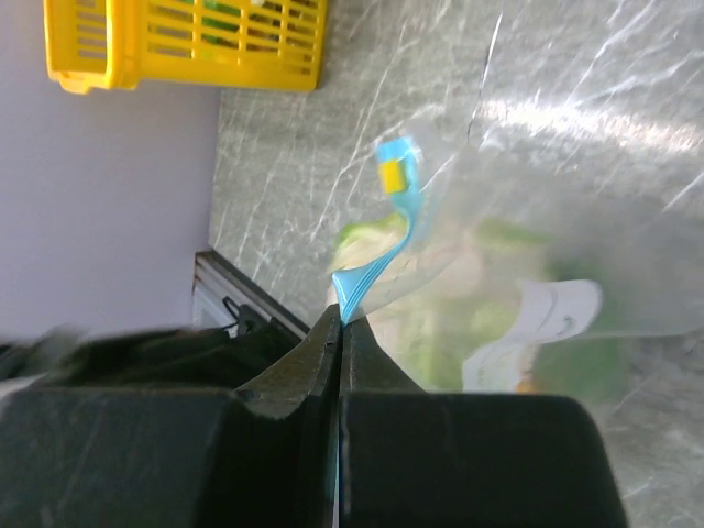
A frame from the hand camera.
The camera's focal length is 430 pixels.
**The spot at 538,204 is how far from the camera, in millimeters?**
It's about 350 mm away.

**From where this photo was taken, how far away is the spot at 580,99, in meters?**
0.320 m.

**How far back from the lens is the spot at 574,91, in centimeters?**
The spot at 574,91 sits about 32.2 cm away.

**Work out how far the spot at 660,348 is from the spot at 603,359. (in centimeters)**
approx 3.9 cm

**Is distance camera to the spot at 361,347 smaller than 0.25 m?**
yes

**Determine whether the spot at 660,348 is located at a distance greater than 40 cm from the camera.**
no

